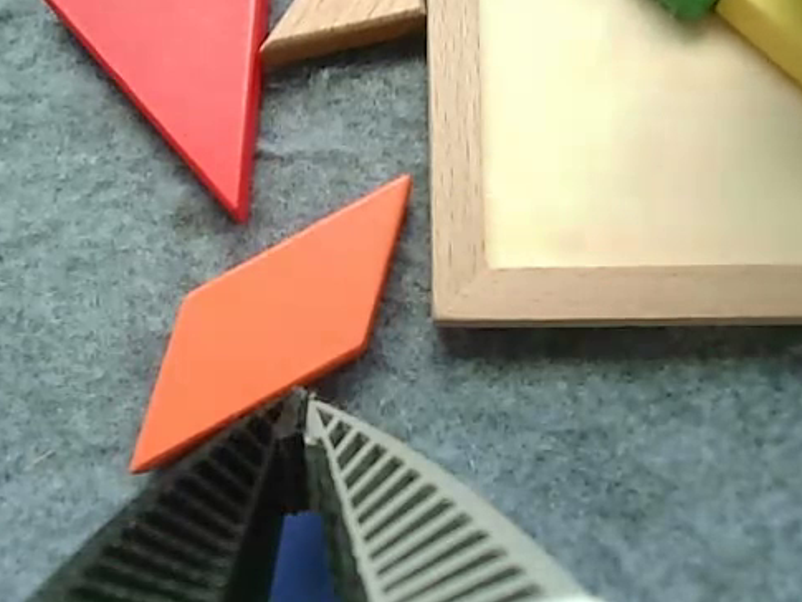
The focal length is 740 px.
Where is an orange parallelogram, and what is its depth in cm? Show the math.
Position in the image: (275, 323)
Opposite edges: (238, 265), (304, 384)
Size in the image = √((304 − 238)² + (384 − 265)²) = 136 px
Real size ≈ 2.6 cm
Depth = focal length × real size / size in the image = 740 × 2.6 / 136 = 14.1 cm
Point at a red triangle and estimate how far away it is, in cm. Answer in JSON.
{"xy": [182, 32], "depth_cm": 15.2}
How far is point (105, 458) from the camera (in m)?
0.144
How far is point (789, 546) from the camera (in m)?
0.129
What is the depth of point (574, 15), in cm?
15.2
